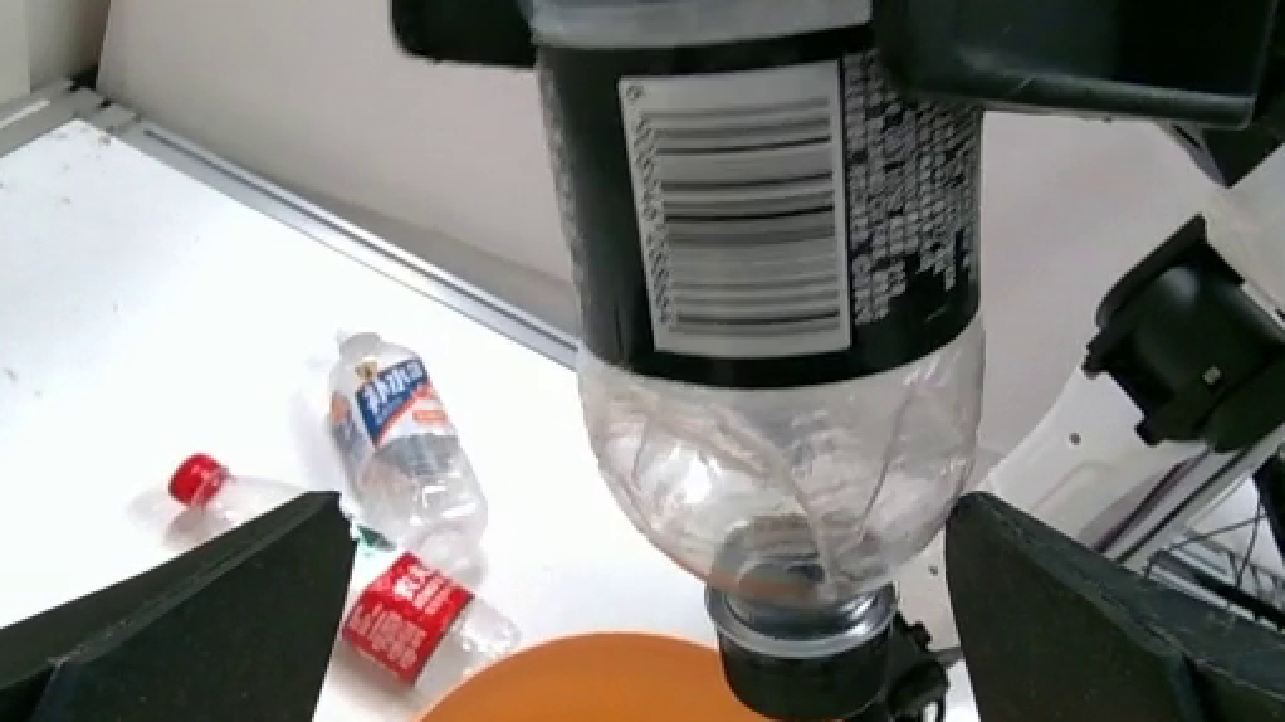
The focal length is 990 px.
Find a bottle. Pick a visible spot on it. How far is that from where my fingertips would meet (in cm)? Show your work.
Where the fingertips would meet: at (642, 511), depth ≈ 14.9 cm
Bottle: at (770, 227), depth ≈ 10.7 cm
Forward = object depth − fingertip depth = 10.7 − 14.9 = -4.2 cm
Right of the fingertips ≈ 1.6 cm
Down from the fingertips ≈ -3.5 cm
Distance = √(forward² + right² + down²) = √((-4.2)² + 1.6² + (-3.5)²) = 5.7 cm
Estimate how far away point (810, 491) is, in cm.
12.6
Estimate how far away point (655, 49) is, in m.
0.099
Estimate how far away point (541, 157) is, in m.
0.842
